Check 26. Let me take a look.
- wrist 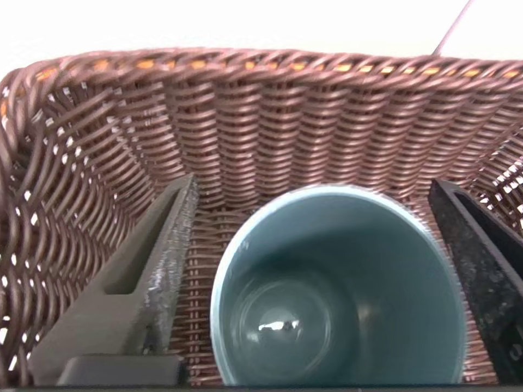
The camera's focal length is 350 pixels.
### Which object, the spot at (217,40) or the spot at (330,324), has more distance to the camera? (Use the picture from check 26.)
The spot at (330,324)

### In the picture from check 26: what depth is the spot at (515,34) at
0.150 meters

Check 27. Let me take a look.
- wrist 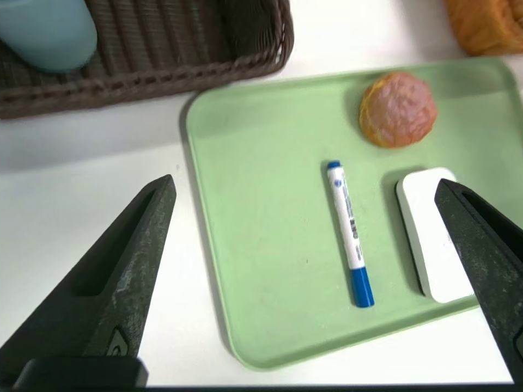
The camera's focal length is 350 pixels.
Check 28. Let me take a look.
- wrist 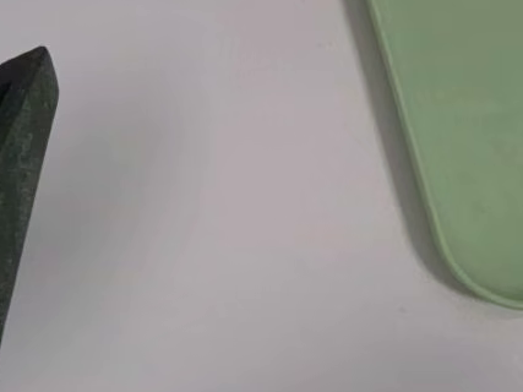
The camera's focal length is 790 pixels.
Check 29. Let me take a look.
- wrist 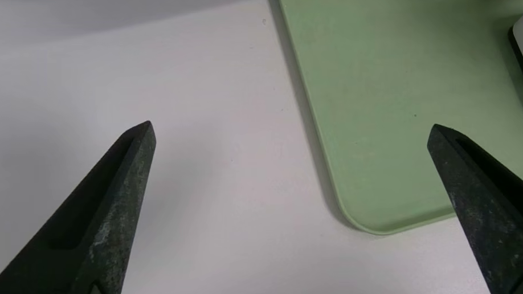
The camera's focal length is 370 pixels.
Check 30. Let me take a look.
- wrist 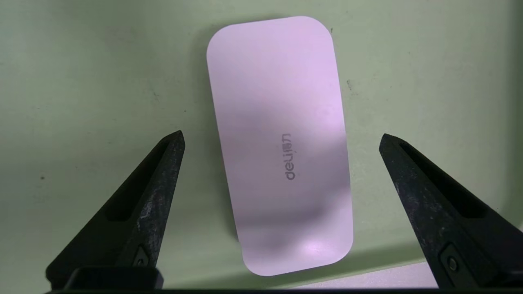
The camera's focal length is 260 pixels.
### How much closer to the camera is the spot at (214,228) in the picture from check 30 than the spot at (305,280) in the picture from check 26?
0.032 meters

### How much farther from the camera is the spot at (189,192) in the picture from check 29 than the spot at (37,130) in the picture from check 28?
0.176 meters

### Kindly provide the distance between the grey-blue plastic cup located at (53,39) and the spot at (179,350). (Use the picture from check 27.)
0.274 meters

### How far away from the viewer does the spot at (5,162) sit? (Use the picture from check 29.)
0.290 meters

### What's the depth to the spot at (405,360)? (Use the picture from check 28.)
0.295 meters

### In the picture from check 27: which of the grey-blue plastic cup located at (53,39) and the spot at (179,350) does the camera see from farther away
The spot at (179,350)

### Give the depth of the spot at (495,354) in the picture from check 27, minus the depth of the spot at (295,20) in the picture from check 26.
0.211 meters

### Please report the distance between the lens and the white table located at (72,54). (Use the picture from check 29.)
0.312 meters

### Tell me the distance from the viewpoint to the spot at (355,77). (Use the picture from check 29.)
0.315 meters

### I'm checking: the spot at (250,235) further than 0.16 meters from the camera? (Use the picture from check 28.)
Yes

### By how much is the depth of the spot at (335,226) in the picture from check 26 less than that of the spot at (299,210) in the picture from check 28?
0.166 meters

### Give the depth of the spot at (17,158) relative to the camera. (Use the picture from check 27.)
0.325 meters

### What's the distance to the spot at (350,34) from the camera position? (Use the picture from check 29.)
0.323 meters

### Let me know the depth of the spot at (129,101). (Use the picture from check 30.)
0.145 meters

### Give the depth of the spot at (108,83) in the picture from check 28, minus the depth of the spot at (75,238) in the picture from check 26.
0.145 meters

